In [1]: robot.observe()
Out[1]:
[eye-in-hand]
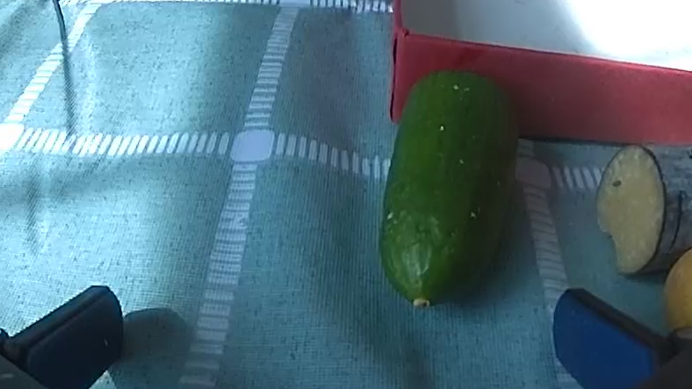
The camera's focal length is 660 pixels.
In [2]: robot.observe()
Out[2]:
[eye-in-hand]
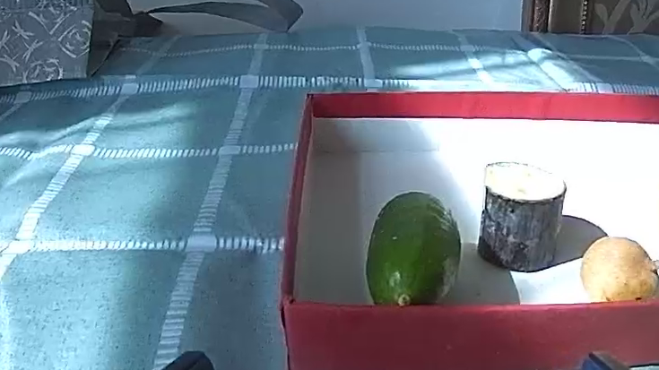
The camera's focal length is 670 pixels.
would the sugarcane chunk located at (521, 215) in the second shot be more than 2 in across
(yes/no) No.
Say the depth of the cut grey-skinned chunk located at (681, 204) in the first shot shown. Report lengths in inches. 6 in.
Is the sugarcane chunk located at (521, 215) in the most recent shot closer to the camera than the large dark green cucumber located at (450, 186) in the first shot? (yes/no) No.
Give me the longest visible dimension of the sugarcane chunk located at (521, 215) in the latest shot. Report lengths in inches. 2 in.
